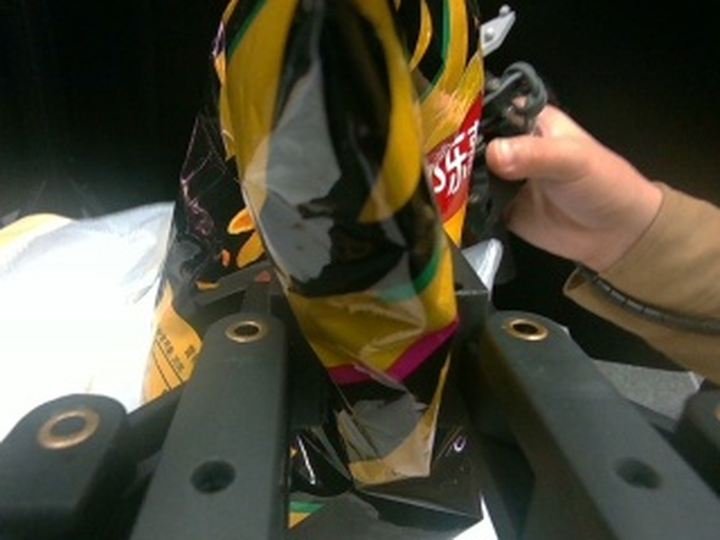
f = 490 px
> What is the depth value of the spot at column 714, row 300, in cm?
~30.4 cm
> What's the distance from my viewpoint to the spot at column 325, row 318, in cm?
~7.7 cm
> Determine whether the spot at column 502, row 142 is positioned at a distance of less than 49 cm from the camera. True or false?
true
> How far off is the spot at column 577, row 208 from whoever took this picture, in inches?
~11.2 in
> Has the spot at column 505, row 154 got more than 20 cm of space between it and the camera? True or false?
true
